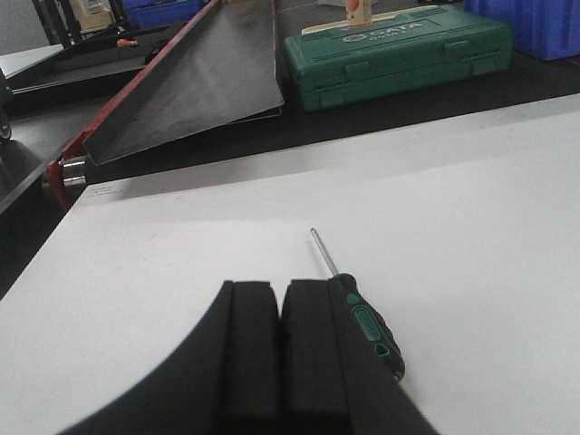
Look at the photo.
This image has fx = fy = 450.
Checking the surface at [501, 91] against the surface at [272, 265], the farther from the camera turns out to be the surface at [501, 91].
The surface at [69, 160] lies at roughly 0.781 m from the camera.
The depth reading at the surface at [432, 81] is 0.723 m.
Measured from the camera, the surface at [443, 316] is 0.364 m away.
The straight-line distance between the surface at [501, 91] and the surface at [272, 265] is 0.495 m.
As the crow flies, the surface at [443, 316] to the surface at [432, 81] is 0.471 m.
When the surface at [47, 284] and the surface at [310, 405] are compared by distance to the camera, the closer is the surface at [310, 405].
